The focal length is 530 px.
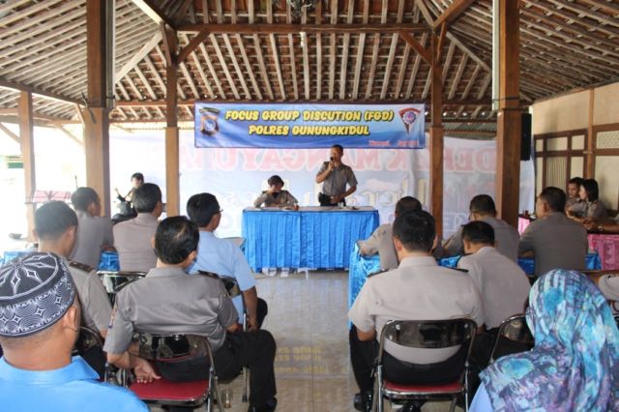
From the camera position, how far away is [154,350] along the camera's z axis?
2.32 m

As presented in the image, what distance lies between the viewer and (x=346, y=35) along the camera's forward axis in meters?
9.98

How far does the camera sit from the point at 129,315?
2.36 meters

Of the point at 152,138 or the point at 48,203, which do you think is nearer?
the point at 48,203

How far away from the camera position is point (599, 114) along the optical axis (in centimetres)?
953

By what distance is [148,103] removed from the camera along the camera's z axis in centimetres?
1245

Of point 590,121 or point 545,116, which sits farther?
point 545,116

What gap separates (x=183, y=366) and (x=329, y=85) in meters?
9.89

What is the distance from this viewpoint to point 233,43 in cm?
1048

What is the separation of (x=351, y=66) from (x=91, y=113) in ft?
23.3

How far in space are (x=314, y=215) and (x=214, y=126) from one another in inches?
138

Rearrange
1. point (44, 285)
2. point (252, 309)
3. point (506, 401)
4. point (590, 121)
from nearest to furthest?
point (44, 285) < point (506, 401) < point (252, 309) < point (590, 121)

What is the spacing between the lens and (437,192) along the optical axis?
9.40 meters

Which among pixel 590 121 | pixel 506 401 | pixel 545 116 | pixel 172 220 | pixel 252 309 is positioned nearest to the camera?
pixel 506 401

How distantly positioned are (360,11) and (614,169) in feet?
16.7

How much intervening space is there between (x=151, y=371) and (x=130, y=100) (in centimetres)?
1100

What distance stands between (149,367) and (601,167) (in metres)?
9.24

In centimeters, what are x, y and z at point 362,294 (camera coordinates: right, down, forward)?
(25, 43, 258)

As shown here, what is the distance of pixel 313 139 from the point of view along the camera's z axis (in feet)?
33.4

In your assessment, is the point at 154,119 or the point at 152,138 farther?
the point at 154,119

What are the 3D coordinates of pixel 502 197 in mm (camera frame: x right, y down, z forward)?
(1849, -79, 5125)

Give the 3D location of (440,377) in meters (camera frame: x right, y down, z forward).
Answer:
(0.62, 0.81, 2.54)

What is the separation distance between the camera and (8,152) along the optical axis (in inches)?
699
